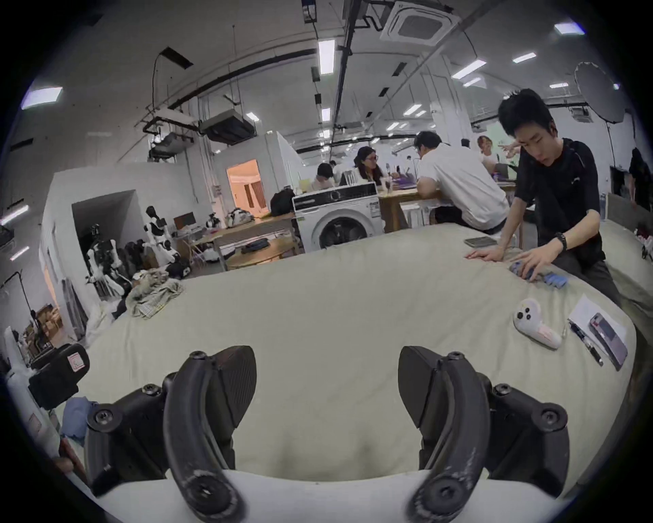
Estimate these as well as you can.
Query: Less than 3 meters from the camera: is that where point (197, 196) is? True or false?
Result: false
Query: Is point (202, 124) further back in the scene than point (474, 270)? True or false?
Result: true
Query: Estimate how far from the lens point (232, 157) is.
Result: 5.31 meters
Query: What's the range from the camera to point (429, 160)?
Result: 1.05 meters
Query: what is the distance from camera to point (271, 185) minus the distance to point (474, 194)
Result: 4.84 meters
